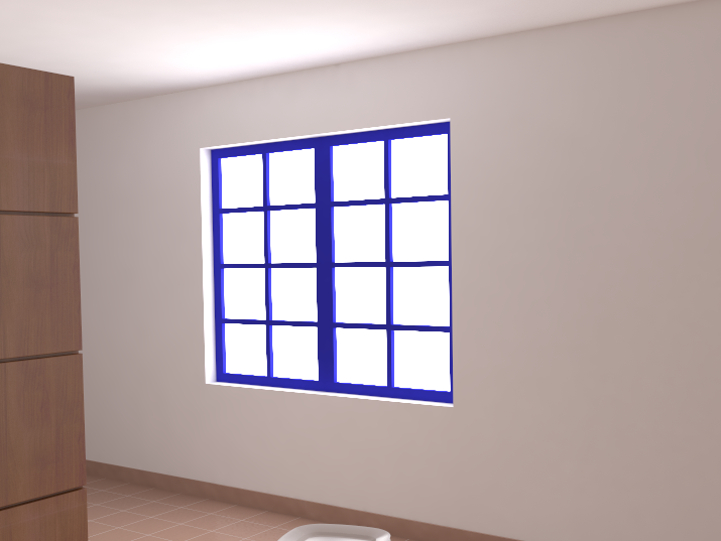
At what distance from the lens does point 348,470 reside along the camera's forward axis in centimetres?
483

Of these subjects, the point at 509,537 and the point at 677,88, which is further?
the point at 509,537

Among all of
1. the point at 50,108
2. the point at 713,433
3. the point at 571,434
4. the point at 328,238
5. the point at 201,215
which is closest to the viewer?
the point at 50,108

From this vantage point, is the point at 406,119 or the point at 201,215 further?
the point at 201,215

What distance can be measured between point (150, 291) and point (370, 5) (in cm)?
270

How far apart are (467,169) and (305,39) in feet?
3.26

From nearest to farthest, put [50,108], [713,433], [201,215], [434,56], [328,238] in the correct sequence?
[50,108], [713,433], [434,56], [328,238], [201,215]

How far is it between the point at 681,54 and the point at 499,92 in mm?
833

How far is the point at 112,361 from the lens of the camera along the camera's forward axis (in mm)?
5918

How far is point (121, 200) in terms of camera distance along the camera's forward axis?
582cm

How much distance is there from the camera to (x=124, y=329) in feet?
19.2

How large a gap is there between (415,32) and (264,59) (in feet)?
2.95

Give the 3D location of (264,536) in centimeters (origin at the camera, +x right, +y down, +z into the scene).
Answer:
(-51, 141, 466)

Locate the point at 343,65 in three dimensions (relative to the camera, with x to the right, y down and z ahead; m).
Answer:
(-0.09, -1.09, 4.80)

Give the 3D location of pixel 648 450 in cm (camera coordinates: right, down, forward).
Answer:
(126, 79, 391)

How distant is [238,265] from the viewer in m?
5.38

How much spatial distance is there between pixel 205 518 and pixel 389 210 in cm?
203

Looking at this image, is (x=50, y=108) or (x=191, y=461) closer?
(x=50, y=108)

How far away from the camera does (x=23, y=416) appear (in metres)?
2.43

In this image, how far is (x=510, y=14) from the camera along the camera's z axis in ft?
12.8

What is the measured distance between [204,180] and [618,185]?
256cm

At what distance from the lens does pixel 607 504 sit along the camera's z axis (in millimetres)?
4016

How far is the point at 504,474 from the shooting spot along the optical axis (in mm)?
4300
